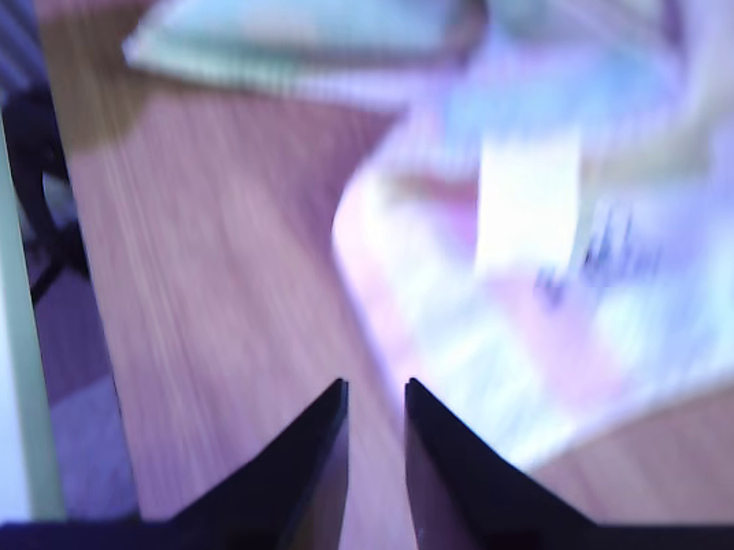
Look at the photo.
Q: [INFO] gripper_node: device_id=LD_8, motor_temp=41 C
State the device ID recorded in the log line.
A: LD_8
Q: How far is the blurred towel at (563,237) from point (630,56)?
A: 84 millimeters
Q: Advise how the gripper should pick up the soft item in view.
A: Pinch a fold and lift gently
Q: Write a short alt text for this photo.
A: A blurry wrist-camera view of a gripper above a pastel cloth on a wooden surface.
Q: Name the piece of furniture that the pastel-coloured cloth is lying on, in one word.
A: Table
